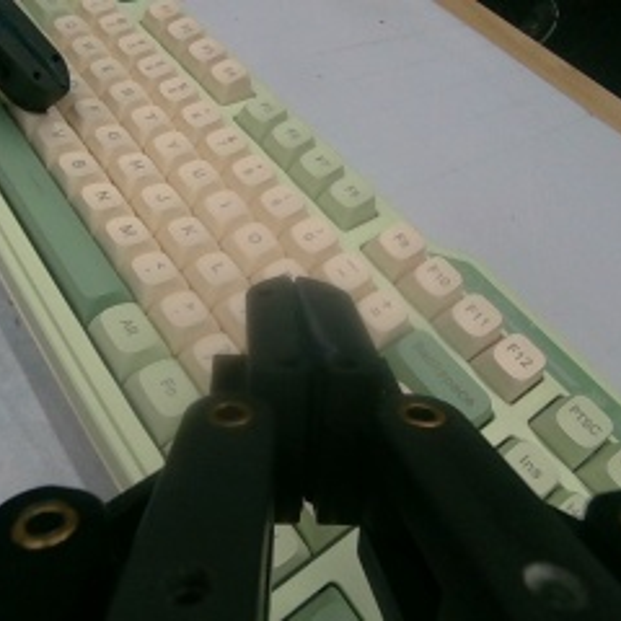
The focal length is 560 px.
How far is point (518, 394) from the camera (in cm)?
18.3
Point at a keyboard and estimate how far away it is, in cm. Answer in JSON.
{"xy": [151, 197], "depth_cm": 20.5}
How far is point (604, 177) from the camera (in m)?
0.335
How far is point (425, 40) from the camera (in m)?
0.400
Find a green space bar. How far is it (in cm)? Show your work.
Pixel: (89, 283)
Endpoints: (18, 218), (59, 190)
Size in the image = √((59 - 18)² + (218 - 190)²) = 50 px
Real size ≈ 1.7 cm
Depth = focal length · real size / size in the image = 560 · 1.7 / 50 = 19.0 cm
